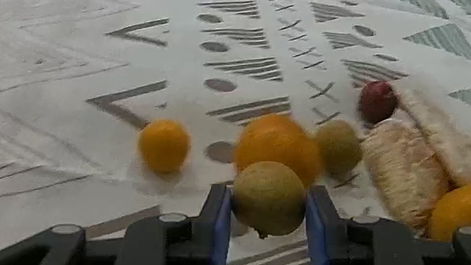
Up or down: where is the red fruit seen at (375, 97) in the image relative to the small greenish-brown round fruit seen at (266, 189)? Up.
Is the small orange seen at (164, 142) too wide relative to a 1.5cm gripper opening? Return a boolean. True
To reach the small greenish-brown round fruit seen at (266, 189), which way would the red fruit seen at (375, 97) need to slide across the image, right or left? Left.
